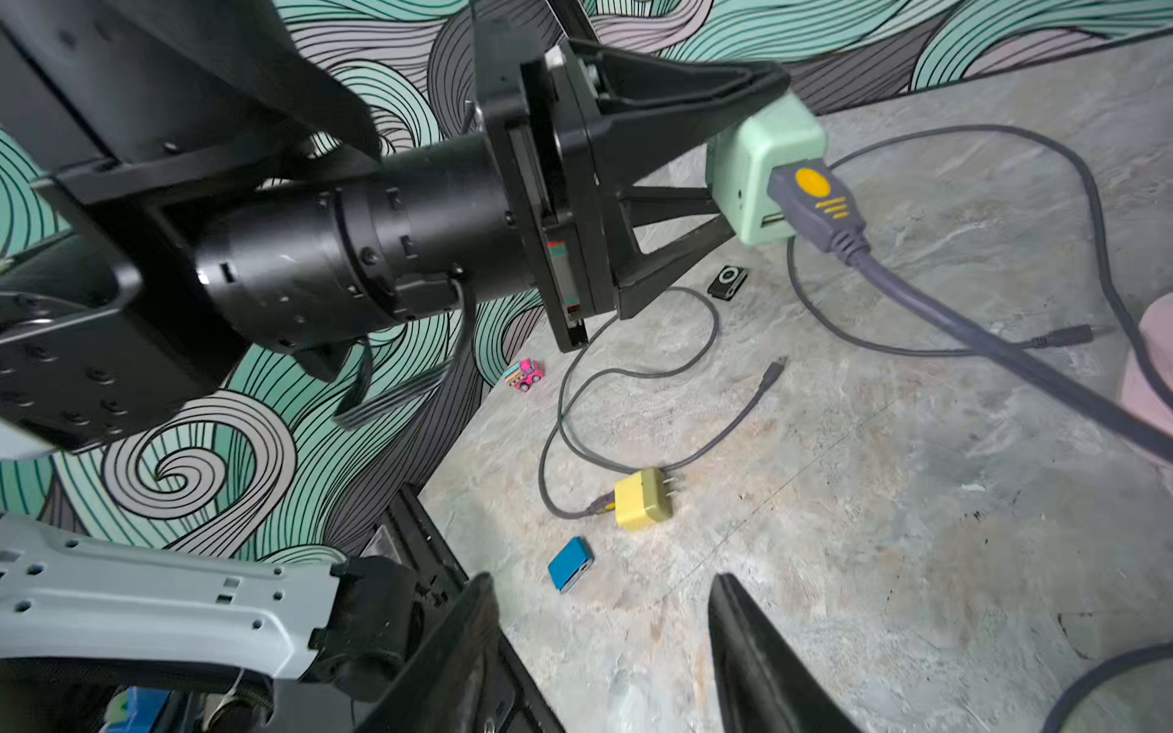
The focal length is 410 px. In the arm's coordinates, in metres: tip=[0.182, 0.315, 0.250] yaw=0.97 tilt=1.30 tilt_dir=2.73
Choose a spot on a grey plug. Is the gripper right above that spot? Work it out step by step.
Grey plug: at (813, 203)
Where the gripper would land: (841, 722)
Offset right in the image ≈ 0.079 m, after correcting for the viewing angle (in raw pixels, the point is left of the landing spot)
Offset up in the image ≈ 0.087 m
Image right, in the arm's axes = (cos(yaw), sin(yaw)) = (cos(0.97), sin(0.97)) = (0.565, 0.825)
Image up, in the arm's axes = (-sin(yaw), cos(yaw)) = (-0.825, 0.565)
Move = offset right * image right + offset up * image up = 0.079 * (0.565, 0.825) + 0.087 * (-0.825, 0.565) = (-0.027, 0.114) m
Target = tip + move = (0.182, 0.315) + (-0.027, 0.114) = (0.155, 0.429) m
Length of the move = sqrt((-0.027)^2 + 0.114^2) = 0.117 m
Lined up (within 0.02 m)? 0.117 >= 0.02, so no
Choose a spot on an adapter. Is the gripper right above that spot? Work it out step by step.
Adapter: at (762, 170)
Where the gripper would land: (841, 722)
Offset right in the image ≈ 0.071 m, after correcting for the viewing angle (in raw pixels, the point is left of the landing spot)
Offset up in the image ≈ 0.104 m
Image right, in the arm's axes = (cos(yaw), sin(yaw)) = (cos(0.97), sin(0.97)) = (0.565, 0.825)
Image up, in the arm's axes = (-sin(yaw), cos(yaw)) = (-0.825, 0.565)
Move = offset right * image right + offset up * image up = 0.071 * (0.565, 0.825) + 0.104 * (-0.825, 0.565) = (-0.046, 0.117) m
Target = tip + move = (0.182, 0.315) + (-0.046, 0.117) = (0.136, 0.432) m
Length of the move = sqrt((-0.046)^2 + 0.117^2) = 0.126 m
Lined up (within 0.02 m)? 0.126 >= 0.02, so no
